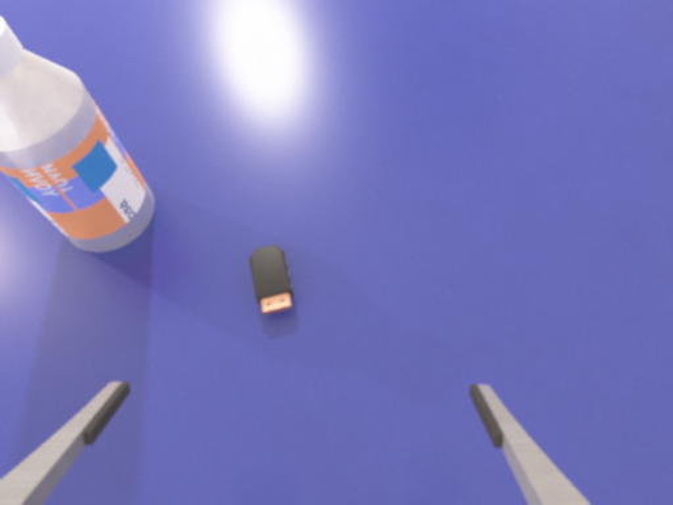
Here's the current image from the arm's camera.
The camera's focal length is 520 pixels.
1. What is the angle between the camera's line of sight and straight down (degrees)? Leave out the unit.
31
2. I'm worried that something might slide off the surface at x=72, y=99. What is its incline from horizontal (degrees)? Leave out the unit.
60
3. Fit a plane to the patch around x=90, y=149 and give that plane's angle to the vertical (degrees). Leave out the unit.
0
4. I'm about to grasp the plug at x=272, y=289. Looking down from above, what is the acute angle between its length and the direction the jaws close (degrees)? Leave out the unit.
77
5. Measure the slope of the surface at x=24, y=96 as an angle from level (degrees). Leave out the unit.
59
